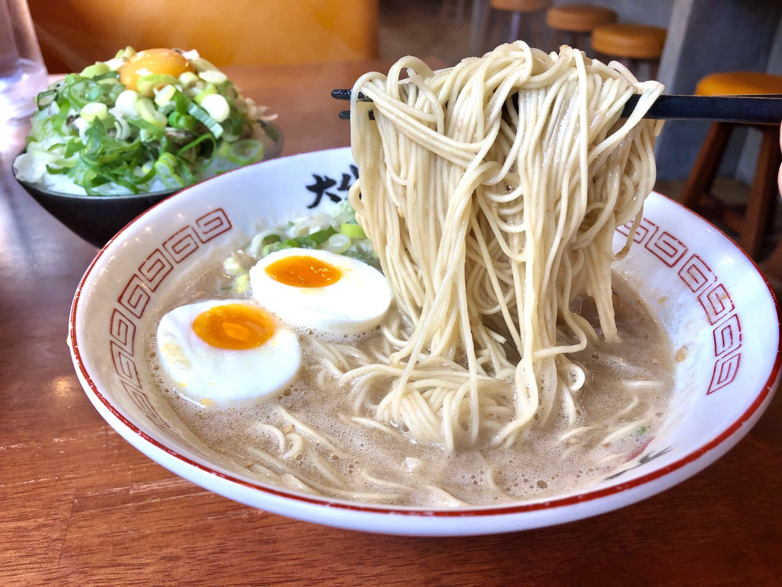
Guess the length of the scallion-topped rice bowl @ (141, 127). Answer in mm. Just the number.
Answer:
118
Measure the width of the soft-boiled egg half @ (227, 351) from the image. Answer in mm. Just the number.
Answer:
36
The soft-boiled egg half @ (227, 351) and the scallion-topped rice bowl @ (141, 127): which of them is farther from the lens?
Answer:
scallion-topped rice bowl
